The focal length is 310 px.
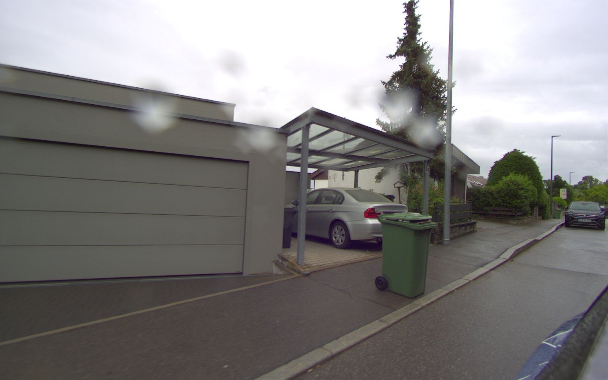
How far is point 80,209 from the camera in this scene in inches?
202

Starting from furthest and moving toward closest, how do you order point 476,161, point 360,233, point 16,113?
point 476,161, point 360,233, point 16,113

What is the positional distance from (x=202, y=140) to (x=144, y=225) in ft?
5.83

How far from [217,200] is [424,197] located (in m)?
5.63

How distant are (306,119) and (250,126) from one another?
1.15 metres

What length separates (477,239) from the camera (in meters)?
9.03

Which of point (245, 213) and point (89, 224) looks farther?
point (245, 213)

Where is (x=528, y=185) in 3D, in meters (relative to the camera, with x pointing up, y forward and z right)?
(0.05, 17.20, 12.50)

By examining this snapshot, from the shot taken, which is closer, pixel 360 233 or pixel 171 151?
pixel 171 151

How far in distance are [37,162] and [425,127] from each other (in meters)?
11.0

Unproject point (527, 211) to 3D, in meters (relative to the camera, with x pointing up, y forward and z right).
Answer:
(-1.39, 18.44, 13.35)

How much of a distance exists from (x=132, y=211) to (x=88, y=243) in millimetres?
788

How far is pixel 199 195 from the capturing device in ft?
19.3

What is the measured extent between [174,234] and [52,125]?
2510mm

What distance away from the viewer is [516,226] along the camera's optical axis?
1387cm

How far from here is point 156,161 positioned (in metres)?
5.60

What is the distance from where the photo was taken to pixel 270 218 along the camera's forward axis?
20.7 feet

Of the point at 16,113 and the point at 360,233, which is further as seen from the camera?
the point at 360,233

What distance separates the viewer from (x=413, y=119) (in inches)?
445

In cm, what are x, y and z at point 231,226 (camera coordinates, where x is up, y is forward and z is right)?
(-74, 606, -133)

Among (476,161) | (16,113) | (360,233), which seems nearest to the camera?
(16,113)

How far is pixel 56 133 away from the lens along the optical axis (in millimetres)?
4960

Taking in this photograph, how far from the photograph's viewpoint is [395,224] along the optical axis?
14.5 feet
